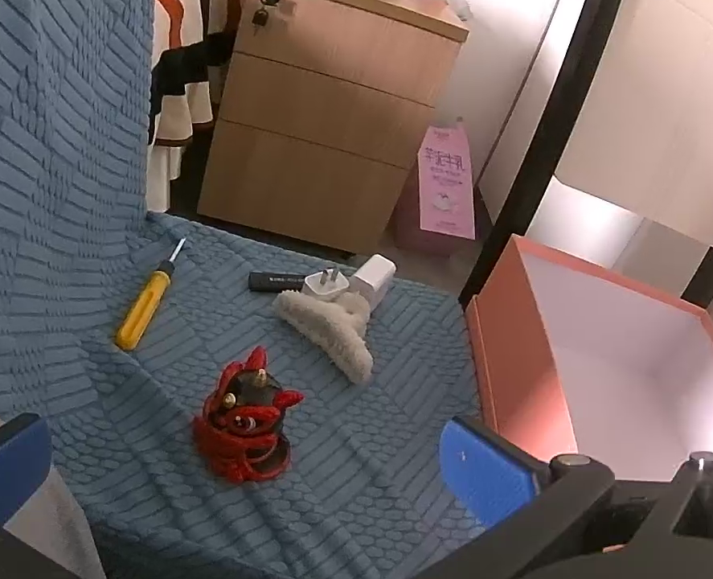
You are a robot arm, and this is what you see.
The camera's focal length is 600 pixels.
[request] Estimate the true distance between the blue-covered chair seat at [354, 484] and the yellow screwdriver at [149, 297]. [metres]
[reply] Roughly 0.249 metres.
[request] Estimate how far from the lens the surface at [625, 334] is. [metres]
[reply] Somewhere near 0.707 metres.
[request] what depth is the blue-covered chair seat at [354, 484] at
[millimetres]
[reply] Approximately 470 millimetres.
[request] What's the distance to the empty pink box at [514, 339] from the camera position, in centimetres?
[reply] I'd say 56.1 centimetres.
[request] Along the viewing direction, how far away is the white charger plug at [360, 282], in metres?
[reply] The white charger plug at [360, 282] sits about 0.591 metres away.
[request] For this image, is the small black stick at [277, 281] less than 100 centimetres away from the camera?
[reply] yep
